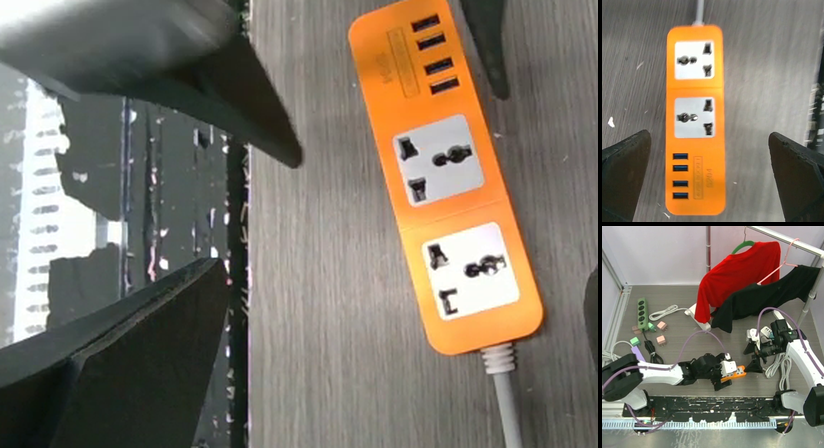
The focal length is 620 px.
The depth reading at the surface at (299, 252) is 31.1 centimeters.
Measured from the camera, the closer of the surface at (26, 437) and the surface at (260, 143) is the surface at (26, 437).
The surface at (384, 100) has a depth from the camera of 27.2 centimeters.
